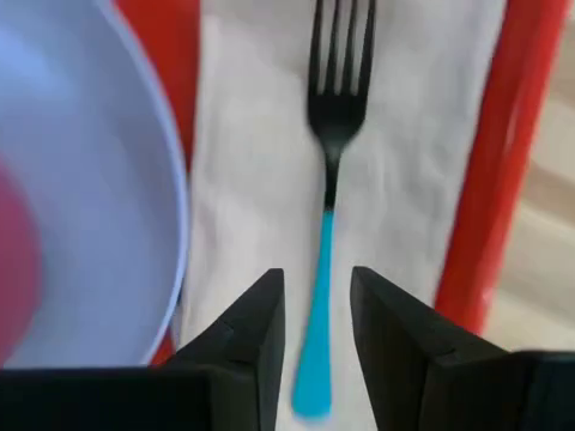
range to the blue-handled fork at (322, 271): 7.3 inches.
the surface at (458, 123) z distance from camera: 6.4 inches.
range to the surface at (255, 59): 6.9 inches.
